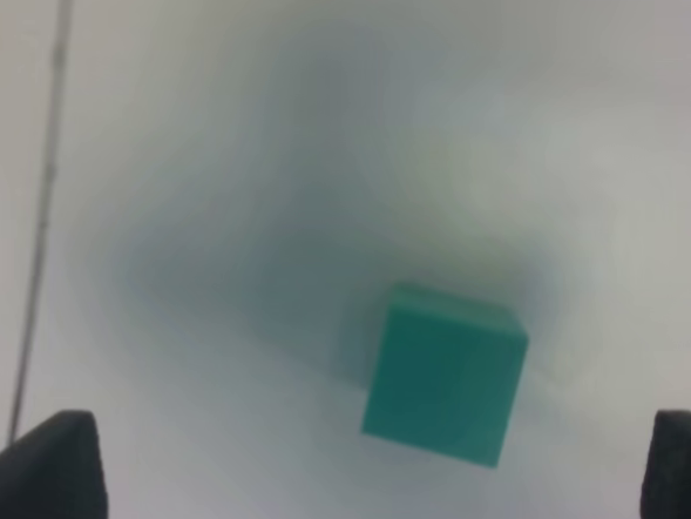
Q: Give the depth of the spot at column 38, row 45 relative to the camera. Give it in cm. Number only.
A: 23.1
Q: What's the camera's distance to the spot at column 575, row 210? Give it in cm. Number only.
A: 22.2
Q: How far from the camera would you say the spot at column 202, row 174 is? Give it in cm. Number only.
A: 23.4
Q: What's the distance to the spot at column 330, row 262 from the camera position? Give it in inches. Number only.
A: 9.3
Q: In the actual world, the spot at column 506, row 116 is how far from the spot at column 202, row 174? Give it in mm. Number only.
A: 98
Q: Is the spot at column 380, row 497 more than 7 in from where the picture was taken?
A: yes
